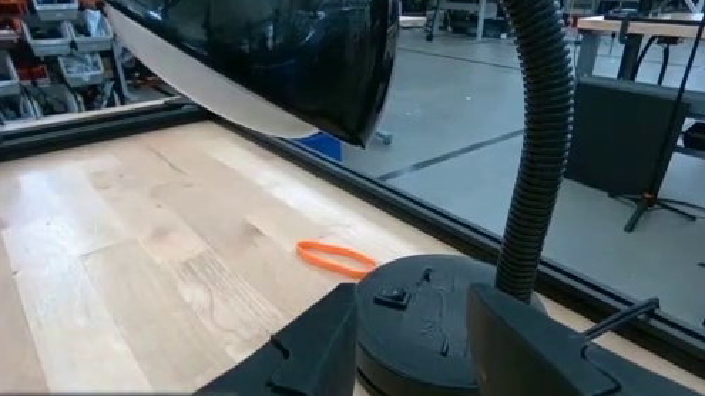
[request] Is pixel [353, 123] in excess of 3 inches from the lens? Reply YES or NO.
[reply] YES
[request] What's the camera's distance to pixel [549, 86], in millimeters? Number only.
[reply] 200
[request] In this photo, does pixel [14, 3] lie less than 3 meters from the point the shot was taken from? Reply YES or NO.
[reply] YES
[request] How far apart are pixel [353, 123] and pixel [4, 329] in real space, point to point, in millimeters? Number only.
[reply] 299
